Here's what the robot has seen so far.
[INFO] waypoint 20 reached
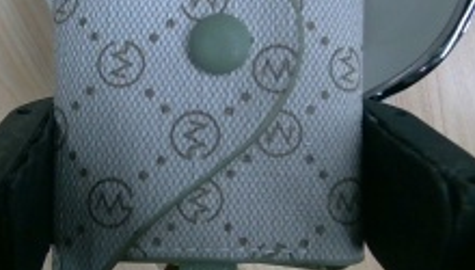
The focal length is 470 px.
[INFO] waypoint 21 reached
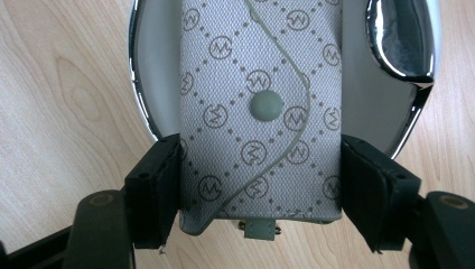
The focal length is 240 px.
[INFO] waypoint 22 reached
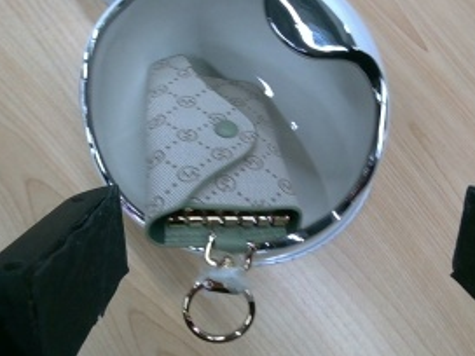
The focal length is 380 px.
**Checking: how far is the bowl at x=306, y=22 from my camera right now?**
136 mm

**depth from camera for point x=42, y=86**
240 mm

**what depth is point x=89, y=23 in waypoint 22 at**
252 mm

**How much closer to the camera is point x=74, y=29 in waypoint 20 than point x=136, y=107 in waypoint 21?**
96 mm

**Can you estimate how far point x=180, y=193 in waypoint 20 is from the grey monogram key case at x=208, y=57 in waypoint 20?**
23 mm

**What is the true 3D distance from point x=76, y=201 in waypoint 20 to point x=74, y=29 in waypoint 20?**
30 mm

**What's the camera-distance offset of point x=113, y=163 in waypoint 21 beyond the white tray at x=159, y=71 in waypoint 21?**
63 mm

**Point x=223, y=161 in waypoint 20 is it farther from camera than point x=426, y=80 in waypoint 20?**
no

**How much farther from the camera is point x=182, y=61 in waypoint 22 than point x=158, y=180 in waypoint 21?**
134 mm

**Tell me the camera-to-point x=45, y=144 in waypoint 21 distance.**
161 mm

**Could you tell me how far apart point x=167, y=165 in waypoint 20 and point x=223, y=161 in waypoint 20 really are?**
10 mm

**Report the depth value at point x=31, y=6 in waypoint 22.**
250 mm

